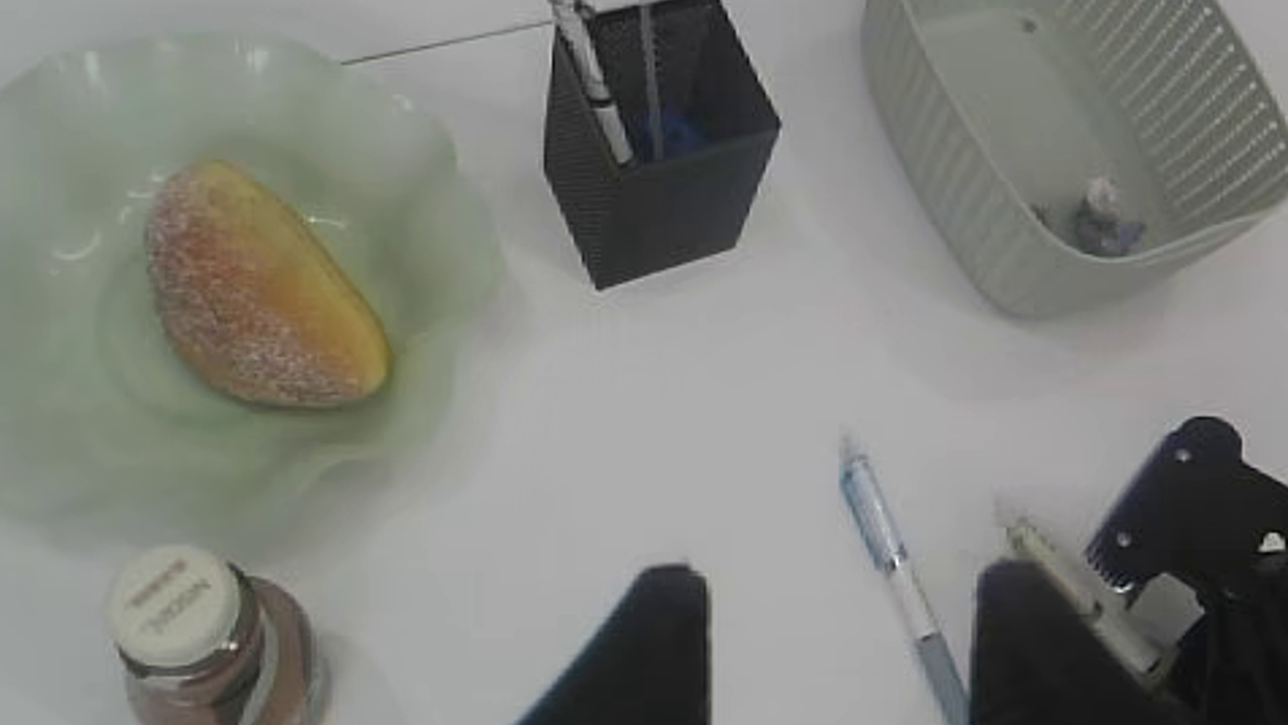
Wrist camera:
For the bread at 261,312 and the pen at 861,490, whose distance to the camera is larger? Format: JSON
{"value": "pen"}

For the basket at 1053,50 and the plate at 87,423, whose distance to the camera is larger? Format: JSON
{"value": "basket"}

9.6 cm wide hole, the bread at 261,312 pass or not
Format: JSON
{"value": true}

